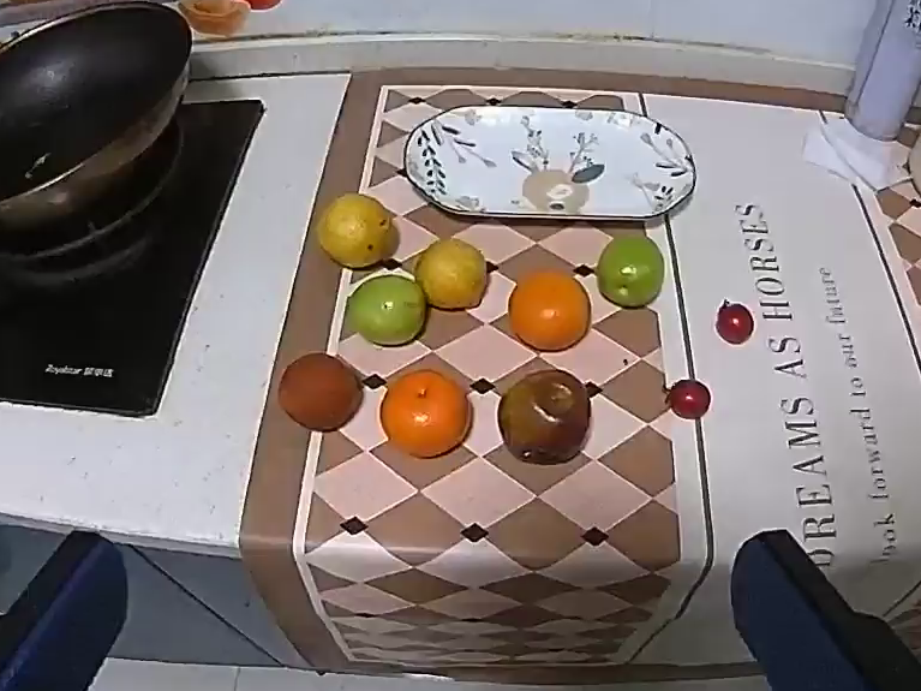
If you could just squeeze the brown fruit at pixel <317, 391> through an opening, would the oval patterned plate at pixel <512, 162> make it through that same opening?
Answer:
no
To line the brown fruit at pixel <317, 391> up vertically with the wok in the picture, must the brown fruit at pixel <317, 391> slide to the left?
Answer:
yes
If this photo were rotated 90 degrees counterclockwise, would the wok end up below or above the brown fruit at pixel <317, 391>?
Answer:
below
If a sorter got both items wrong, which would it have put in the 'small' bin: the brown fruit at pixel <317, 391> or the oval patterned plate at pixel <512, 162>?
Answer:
the oval patterned plate
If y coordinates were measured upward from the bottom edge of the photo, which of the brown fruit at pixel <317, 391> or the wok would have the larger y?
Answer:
the wok
